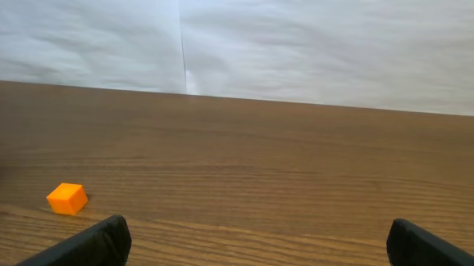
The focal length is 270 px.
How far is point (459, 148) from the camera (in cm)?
48.7
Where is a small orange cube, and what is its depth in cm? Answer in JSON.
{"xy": [67, 197], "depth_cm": 31.2}
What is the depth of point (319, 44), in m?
0.555
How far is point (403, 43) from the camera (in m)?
0.538
